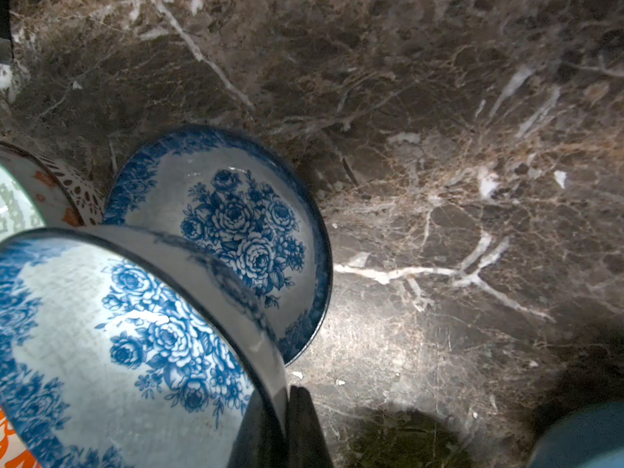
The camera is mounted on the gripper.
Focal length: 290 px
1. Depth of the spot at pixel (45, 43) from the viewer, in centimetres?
17.5 centimetres
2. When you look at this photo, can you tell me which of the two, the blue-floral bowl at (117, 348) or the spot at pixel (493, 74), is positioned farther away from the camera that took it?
the spot at pixel (493, 74)
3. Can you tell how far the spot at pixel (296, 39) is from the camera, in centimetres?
15.6 centimetres
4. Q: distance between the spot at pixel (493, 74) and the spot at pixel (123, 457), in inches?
9.2 inches
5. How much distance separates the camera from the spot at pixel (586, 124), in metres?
0.150 metres
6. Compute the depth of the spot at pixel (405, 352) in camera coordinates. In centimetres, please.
19.1 centimetres
